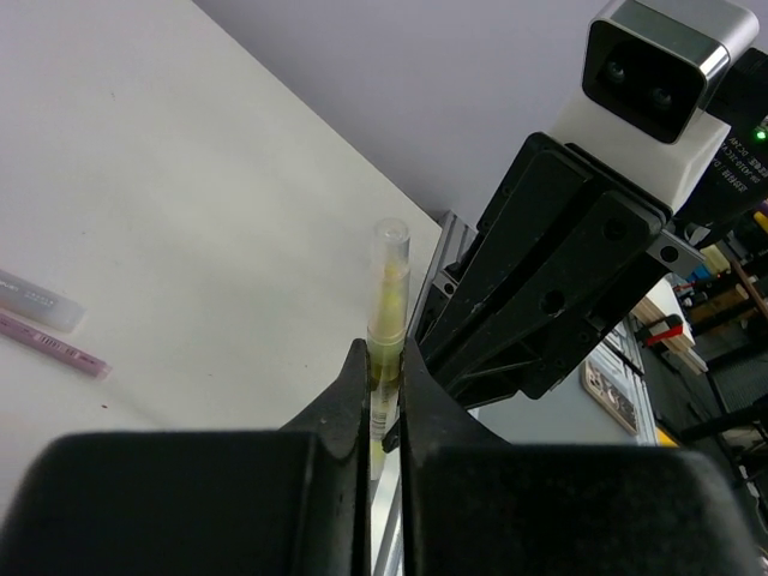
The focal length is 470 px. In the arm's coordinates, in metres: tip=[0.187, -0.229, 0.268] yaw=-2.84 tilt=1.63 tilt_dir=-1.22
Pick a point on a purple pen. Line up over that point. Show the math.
Purple pen: pixel (15, 329)
Where the gripper would land: (147, 545)
Error right in the picture ≈ -0.129 m
Error up in the picture ≈ 0.107 m
Picture right, in the arm's axes = (cos(yaw), sin(yaw)) = (cos(-2.84), sin(-2.84)) = (-0.955, -0.297)
Picture up, in the arm's axes = (-sin(yaw), cos(yaw)) = (0.297, -0.955)
Move = error right × picture right + error up × picture up = -0.129 × (-0.955, -0.297) + 0.107 × (0.297, -0.955) = (0.155, -0.064) m
Target = tip + move = (0.187, -0.229) + (0.155, -0.064) = (0.342, -0.293) m
Distance to move = √(0.155² + (-0.064)²) = 0.168 m
Lined up already (within 0.02 m)? 0.168 ≥ 0.02, so no
